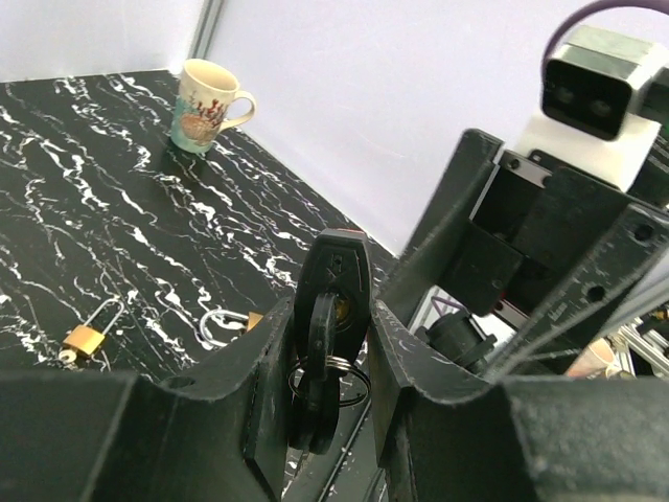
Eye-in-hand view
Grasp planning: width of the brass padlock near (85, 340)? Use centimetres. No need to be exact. 3cm
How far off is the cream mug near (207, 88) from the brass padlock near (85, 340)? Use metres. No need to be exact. 0.43m
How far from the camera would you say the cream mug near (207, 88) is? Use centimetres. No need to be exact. 65cm
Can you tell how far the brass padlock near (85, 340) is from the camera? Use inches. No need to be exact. 17in
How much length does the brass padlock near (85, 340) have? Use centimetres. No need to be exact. 9cm
